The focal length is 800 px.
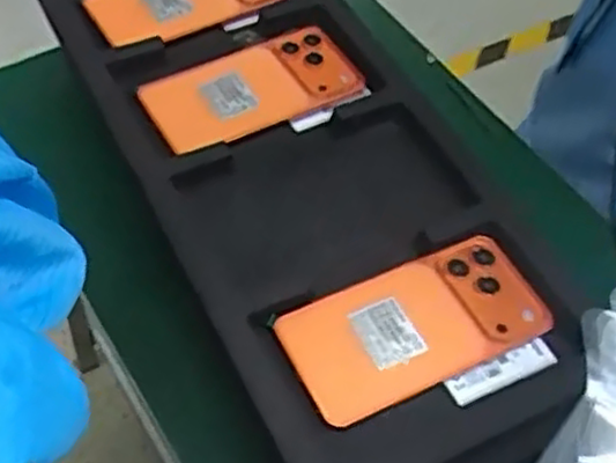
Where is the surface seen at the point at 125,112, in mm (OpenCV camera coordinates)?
(-130, -84, 558)

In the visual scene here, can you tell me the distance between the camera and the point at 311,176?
551 millimetres

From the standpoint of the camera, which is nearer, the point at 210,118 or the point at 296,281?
the point at 296,281

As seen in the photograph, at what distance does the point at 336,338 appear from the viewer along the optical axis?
0.494 metres

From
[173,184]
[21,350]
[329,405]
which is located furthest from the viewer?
[173,184]

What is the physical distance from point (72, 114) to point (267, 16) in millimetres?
173

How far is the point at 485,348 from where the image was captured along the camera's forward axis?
0.501 metres

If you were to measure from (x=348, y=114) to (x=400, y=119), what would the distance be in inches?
1.49

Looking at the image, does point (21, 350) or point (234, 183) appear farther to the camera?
point (234, 183)

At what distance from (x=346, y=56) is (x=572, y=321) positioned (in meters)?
0.257

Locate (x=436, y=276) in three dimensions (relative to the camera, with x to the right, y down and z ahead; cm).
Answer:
(8.0, 2.8, 52.5)

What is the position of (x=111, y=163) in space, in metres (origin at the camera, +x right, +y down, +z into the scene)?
(-0.139, -0.048, 0.557)

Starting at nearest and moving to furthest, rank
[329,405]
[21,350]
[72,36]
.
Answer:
[21,350]
[329,405]
[72,36]

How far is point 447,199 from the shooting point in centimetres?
55.2

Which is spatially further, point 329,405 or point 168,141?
point 168,141

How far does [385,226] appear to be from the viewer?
0.525m

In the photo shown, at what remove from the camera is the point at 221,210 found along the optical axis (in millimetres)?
513

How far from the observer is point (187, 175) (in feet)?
1.748

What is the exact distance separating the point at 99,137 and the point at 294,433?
251mm

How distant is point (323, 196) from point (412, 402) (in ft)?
0.465

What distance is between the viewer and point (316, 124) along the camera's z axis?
58.9 centimetres

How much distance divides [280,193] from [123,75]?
5.99 inches

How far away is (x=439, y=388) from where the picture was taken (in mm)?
491
